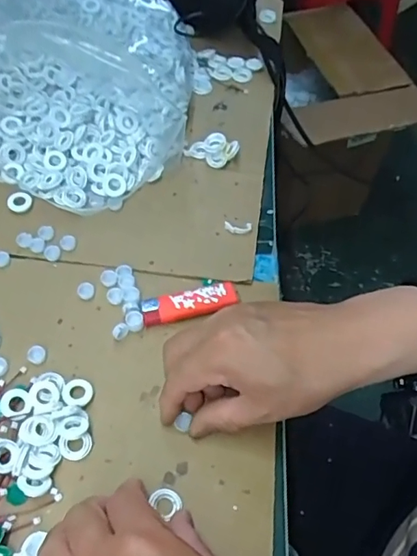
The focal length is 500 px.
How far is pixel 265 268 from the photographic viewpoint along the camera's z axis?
458 millimetres

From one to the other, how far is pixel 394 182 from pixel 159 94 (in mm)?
1164

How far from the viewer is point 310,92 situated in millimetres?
1408

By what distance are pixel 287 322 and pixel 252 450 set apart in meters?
0.10

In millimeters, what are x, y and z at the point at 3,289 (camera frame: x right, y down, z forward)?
(-177, 10, 426)

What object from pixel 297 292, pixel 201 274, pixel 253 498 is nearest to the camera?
pixel 253 498

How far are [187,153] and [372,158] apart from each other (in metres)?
1.12

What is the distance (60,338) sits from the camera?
40.6 cm

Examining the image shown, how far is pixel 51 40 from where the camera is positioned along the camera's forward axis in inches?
23.36

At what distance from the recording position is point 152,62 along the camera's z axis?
57.4 cm

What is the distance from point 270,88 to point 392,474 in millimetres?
445

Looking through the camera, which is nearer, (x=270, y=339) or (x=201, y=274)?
(x=270, y=339)

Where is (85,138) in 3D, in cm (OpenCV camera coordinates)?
(-12.4, -13.9, 51.3)

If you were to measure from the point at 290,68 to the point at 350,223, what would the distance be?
44.7 centimetres

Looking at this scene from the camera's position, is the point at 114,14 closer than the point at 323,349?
No

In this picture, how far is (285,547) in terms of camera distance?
329 mm

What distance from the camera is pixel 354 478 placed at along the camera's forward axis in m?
0.50

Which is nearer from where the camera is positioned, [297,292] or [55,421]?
[55,421]

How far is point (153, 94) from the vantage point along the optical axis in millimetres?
552

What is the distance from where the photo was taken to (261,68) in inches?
24.59

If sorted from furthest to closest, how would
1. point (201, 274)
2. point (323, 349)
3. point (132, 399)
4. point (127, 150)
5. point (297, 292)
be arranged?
point (297, 292)
point (127, 150)
point (201, 274)
point (132, 399)
point (323, 349)

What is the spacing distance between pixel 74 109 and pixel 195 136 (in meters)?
0.13

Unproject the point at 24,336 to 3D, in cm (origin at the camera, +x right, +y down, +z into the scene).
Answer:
(-15.0, 4.8, 40.2)
